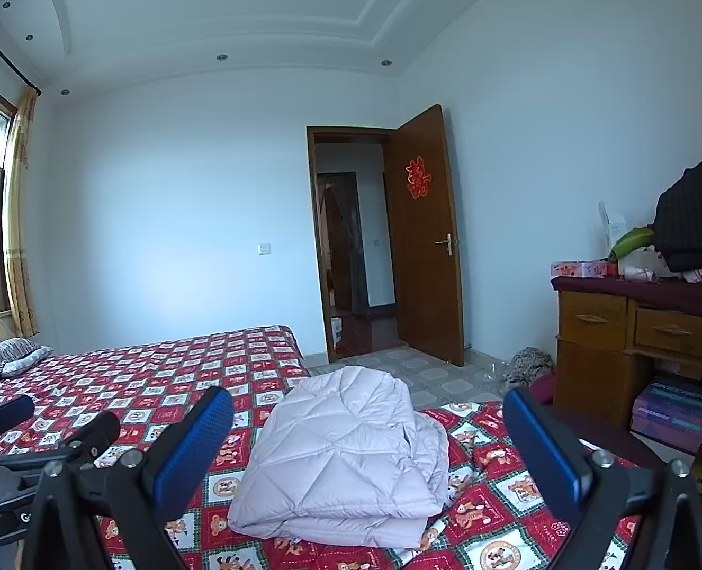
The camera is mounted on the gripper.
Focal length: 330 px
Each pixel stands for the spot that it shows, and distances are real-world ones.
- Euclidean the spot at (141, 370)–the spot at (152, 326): 4.4 feet
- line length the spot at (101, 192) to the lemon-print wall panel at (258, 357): Not found
